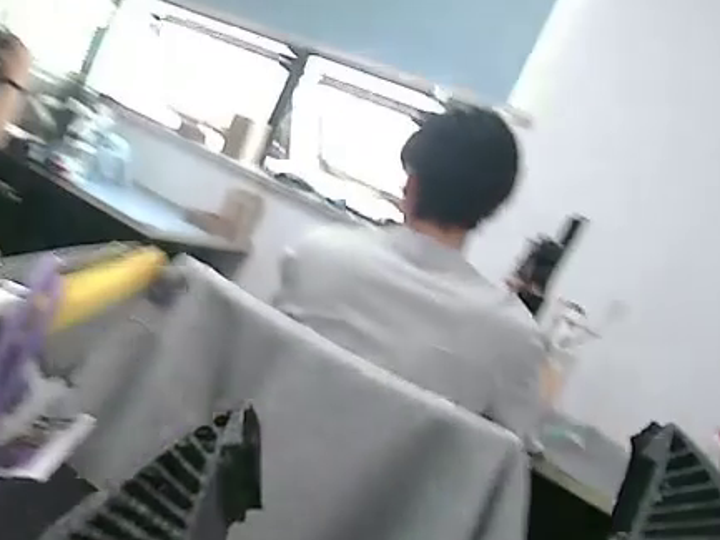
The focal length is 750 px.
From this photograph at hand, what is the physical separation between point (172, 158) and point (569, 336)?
1.828m

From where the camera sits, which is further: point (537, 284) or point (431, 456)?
point (537, 284)

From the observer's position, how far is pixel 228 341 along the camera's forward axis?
83.6cm

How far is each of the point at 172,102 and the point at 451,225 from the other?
2354mm

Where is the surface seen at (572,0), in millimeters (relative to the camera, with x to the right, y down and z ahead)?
(645, -820, 2364)

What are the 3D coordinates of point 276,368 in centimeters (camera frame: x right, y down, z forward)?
(-9.0, 10.6, 80.3)

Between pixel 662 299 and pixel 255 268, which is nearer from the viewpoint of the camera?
pixel 662 299

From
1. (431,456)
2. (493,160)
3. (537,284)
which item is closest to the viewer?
(431,456)

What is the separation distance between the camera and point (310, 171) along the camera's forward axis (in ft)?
9.413

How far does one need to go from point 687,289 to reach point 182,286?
1.662m

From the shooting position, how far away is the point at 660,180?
2.182 metres

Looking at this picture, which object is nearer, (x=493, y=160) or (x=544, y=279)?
(x=493, y=160)

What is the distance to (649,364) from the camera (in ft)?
6.991

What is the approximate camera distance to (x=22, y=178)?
2.570 m

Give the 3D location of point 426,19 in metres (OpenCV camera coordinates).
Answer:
(0.230, -0.875, 2.664)

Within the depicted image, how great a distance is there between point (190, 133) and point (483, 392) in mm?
2375

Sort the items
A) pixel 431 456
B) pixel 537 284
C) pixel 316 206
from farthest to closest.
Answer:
pixel 316 206 → pixel 537 284 → pixel 431 456

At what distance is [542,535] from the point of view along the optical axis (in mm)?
1772

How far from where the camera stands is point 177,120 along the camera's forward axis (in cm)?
318.4

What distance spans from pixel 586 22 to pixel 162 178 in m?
1.782

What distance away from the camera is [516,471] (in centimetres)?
77.2

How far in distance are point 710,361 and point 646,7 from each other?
3.369ft

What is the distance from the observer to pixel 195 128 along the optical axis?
313.2 centimetres
